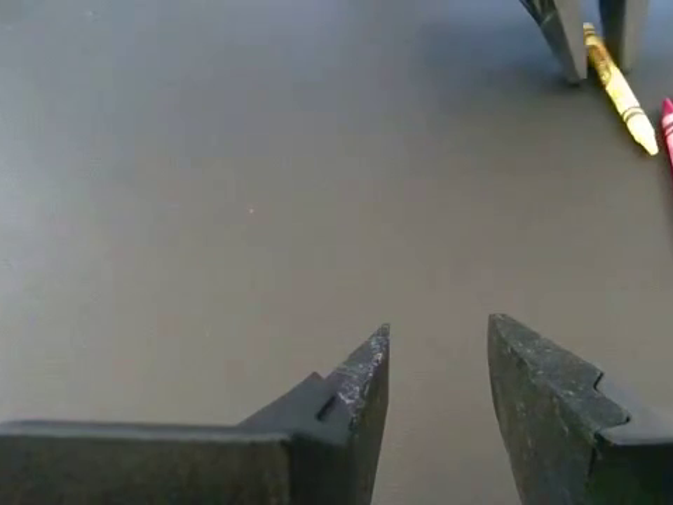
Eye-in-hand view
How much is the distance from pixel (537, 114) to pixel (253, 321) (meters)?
Just about 0.164 meters.
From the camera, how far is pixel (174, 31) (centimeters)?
Depth: 32.1 centimeters.
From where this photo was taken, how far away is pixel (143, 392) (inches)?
7.1 inches or so.
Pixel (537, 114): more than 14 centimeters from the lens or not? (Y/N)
Y
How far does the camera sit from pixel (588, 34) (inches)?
Pixel (588, 34) sits about 8.8 inches away.
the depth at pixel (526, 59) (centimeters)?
23.4 centimeters from the camera.
